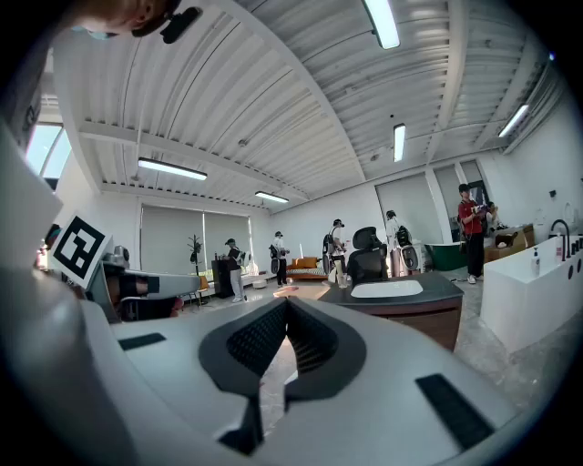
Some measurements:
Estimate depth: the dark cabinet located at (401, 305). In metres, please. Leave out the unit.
0.50
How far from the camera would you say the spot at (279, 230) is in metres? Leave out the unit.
5.53
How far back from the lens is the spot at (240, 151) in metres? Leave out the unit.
2.15
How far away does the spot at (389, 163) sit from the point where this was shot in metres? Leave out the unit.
2.95
